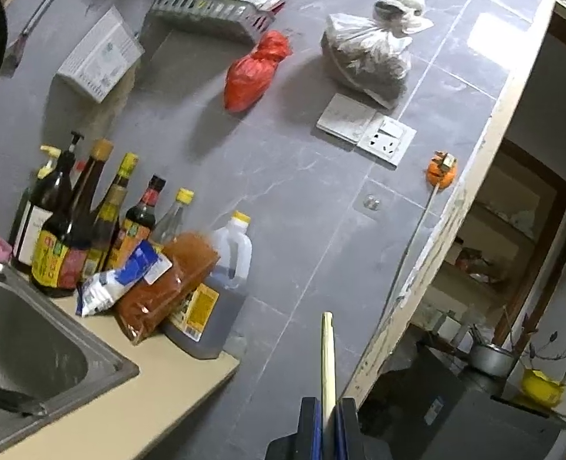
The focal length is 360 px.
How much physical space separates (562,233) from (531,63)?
1425mm

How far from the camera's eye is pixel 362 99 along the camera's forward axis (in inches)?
25.90

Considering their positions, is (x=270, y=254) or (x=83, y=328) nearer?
(x=83, y=328)

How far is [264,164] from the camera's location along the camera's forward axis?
0.68 metres

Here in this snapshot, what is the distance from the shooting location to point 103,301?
1.750 feet

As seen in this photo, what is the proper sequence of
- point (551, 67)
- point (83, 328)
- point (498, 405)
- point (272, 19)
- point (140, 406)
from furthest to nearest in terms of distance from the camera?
point (551, 67)
point (498, 405)
point (272, 19)
point (83, 328)
point (140, 406)

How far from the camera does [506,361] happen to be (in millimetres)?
1146

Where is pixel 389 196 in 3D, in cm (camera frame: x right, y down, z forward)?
(19.0, -6.5, 64.0)

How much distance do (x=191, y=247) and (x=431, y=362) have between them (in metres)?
1.04

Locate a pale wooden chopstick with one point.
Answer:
(328,353)

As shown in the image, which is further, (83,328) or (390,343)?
(390,343)

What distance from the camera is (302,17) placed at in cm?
70.8

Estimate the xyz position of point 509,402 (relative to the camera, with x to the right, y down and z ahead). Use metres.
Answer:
(0.707, 0.509, 0.872)

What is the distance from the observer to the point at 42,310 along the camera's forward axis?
18.09 inches

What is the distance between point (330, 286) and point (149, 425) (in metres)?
0.40

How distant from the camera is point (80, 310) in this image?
0.51 metres

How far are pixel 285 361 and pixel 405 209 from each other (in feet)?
1.18

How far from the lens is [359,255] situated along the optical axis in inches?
25.15
